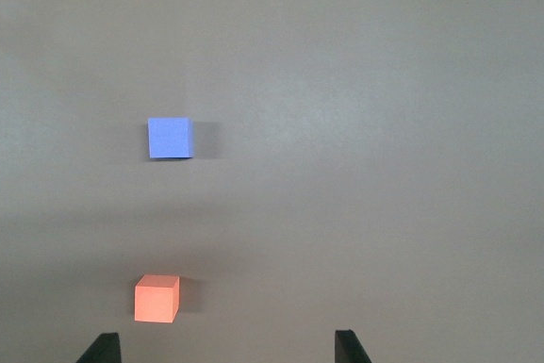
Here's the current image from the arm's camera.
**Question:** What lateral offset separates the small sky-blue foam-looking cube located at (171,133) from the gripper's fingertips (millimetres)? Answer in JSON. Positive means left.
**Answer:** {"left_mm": 108}

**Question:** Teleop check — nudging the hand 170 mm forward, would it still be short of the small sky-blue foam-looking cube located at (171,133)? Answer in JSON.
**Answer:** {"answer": true}

